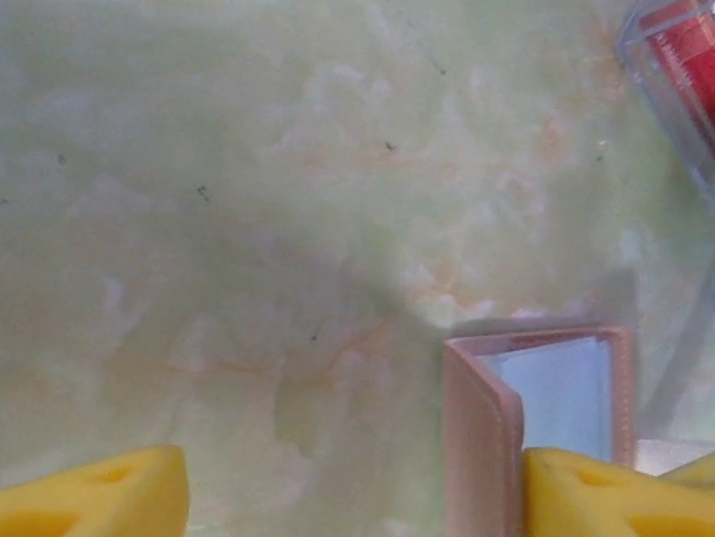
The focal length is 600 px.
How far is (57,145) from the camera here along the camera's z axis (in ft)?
0.374

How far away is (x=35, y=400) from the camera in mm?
112

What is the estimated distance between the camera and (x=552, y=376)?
19.0 centimetres

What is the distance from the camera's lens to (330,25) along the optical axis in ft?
0.487

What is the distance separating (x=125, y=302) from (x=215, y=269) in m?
0.020

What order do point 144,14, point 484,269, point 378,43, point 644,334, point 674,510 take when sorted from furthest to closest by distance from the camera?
point 644,334 → point 484,269 → point 378,43 → point 144,14 → point 674,510

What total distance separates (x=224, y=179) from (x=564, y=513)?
0.094 metres

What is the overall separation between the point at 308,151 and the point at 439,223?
45 millimetres

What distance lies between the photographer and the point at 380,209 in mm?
157

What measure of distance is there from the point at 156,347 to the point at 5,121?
5.2 centimetres

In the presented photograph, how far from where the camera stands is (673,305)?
235mm

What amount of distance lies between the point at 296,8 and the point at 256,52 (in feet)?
0.054

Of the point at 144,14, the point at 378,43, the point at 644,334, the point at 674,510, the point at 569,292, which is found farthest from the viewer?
the point at 644,334

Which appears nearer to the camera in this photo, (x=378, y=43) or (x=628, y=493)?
(x=628, y=493)

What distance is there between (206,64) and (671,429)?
0.213 m

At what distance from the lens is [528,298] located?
188mm

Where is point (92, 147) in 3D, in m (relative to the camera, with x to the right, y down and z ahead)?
(-0.053, -0.024, 0.117)

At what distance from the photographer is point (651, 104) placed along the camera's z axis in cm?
22.7

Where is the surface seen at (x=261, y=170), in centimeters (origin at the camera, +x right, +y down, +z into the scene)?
(-2.2, -2.3, 13.8)

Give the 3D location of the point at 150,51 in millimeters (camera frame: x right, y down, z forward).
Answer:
(-44, -46, 124)

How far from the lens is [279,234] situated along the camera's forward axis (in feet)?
0.461

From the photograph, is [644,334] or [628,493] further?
[644,334]
